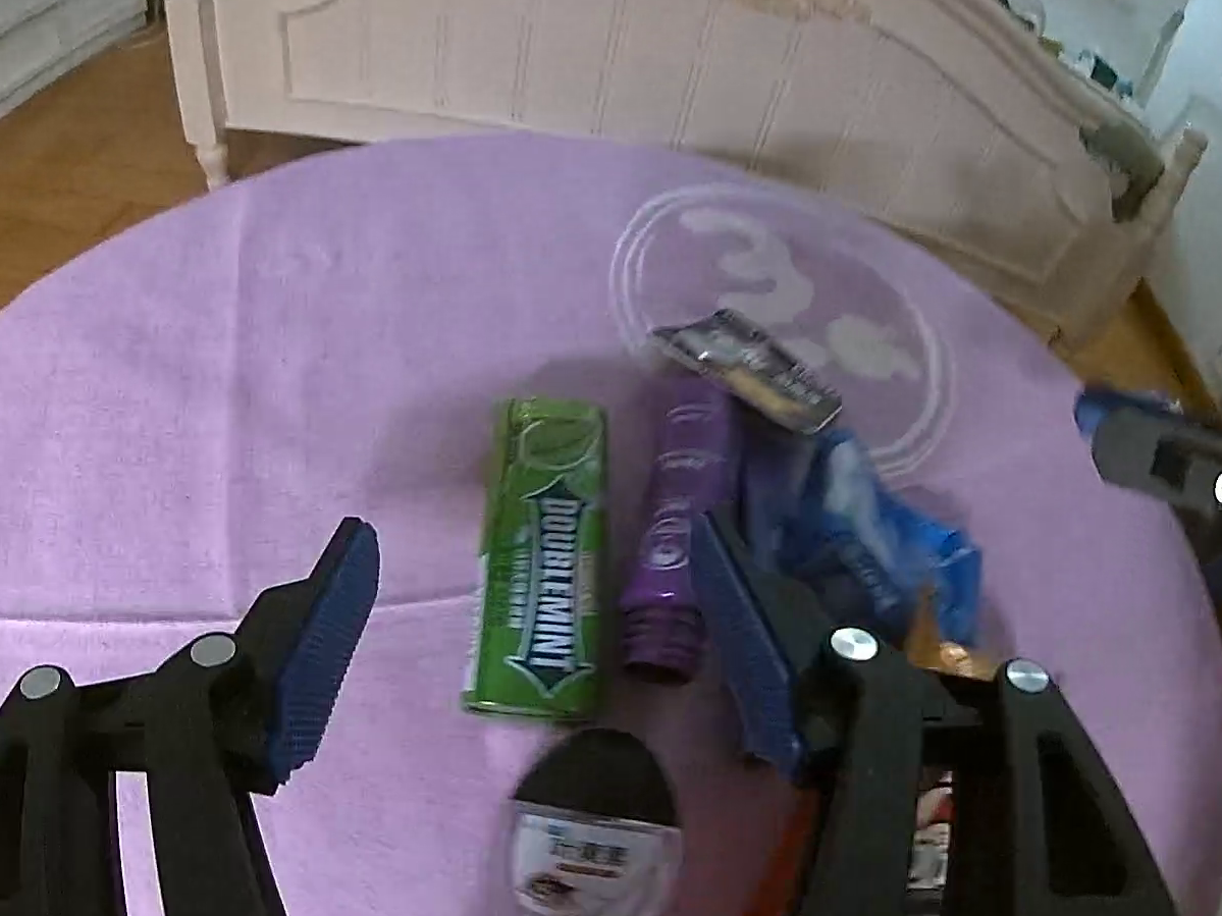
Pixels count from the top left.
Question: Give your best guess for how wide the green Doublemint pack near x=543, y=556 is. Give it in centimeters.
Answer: 2.9

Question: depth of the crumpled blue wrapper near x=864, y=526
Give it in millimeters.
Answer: 141

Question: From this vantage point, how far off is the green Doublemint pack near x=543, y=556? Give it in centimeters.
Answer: 14.0

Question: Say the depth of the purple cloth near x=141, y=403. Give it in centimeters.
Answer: 16.8

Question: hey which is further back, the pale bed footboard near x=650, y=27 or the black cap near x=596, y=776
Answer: pale bed footboard

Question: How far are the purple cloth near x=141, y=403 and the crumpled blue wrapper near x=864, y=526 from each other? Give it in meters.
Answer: 0.210

